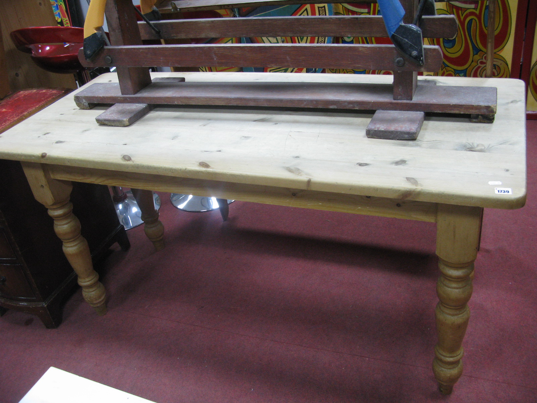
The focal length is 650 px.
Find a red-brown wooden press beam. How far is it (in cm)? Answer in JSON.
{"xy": [300, 95], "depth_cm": 246.8}
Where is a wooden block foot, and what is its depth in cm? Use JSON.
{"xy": [395, 125], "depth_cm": 224.9}
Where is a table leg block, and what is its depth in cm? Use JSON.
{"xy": [453, 288], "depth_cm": 220.6}
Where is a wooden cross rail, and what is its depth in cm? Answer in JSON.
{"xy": [264, 57], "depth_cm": 239.0}
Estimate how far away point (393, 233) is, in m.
3.531
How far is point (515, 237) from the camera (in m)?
3.358
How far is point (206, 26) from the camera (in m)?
2.749
